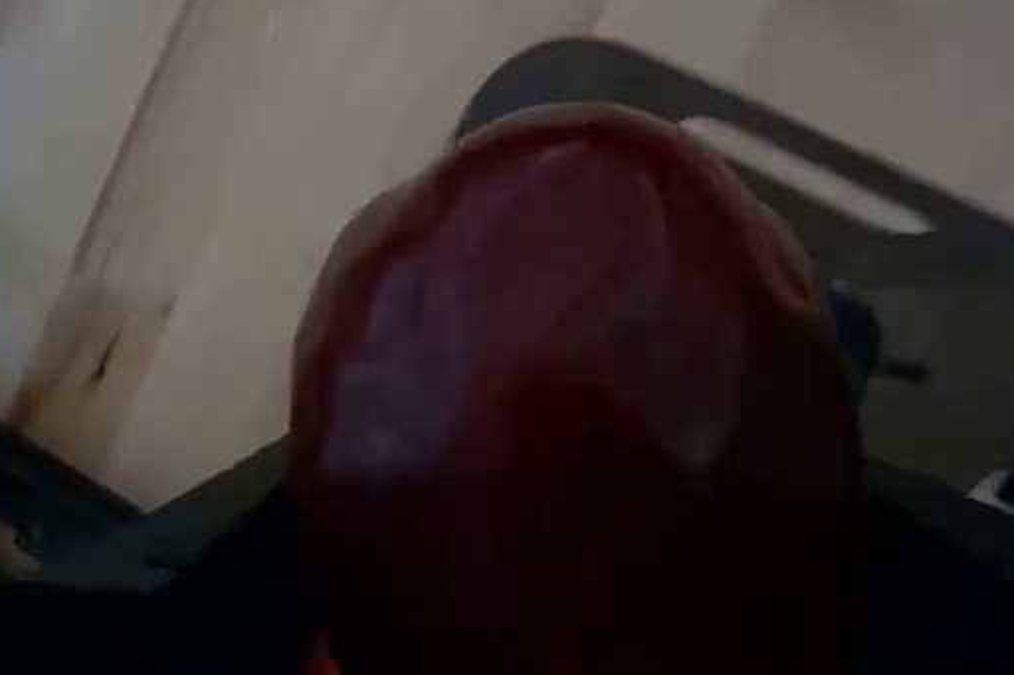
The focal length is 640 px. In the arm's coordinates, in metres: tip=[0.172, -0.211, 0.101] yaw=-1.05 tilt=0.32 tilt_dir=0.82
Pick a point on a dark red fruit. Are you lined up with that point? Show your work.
Dark red fruit: pixel (577, 390)
Going straight down, the gripper lands at: (551, 436)
Offset right in the image ≈ 0.003 m
Offset up in the image ≈ 0.015 m
Image right, in the arm's axes = (cos(yaw), sin(yaw)) = (cos(-1.05), sin(-1.05)) = (0.498, -0.867)
Image up, in the arm's axes = (-sin(yaw), cos(yaw)) = (0.867, 0.498)
Move = offset right × image right + offset up × image up = 0.003 × (0.498, -0.867) + 0.015 × (0.867, 0.498) = (0.014, 0.005) m
Target = tip + move = (0.172, -0.211) + (0.014, 0.005) = (0.186, -0.206) m
Length of the move = √(0.014² + 0.005²) = 0.015 m
Lined up (within 0.02 m)? 0.015 < 0.02, so yes
